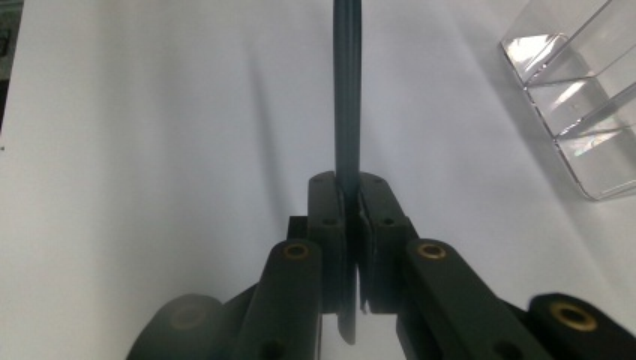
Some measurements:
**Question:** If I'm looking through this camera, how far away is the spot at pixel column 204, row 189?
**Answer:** around 17.5 cm

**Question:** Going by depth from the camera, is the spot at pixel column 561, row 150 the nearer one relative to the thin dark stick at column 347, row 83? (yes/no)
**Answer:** no

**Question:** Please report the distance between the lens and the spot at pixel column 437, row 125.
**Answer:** around 20.1 cm

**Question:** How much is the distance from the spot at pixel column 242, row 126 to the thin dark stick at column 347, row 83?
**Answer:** around 12.5 cm

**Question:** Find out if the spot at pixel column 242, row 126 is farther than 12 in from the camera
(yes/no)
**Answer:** no

